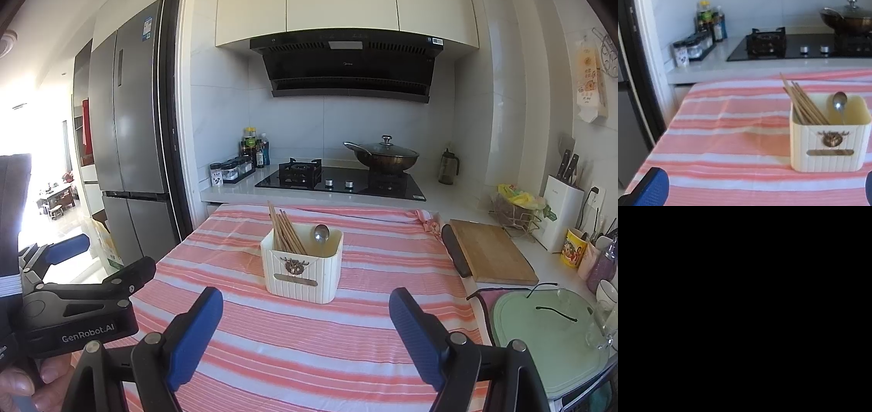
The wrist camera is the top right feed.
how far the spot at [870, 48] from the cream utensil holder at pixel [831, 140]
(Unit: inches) Around 29.1 inches, point to point.
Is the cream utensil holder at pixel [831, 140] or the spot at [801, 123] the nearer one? The cream utensil holder at pixel [831, 140] is nearer the lens.
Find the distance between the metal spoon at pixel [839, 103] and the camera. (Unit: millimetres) It's 493 millimetres away.
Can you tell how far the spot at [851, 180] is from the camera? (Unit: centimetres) The spot at [851, 180] sits about 42.5 centimetres away.
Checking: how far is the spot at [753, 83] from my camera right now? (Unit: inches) The depth is 33.3 inches.
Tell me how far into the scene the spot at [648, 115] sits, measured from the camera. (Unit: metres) Close to 0.994 metres.
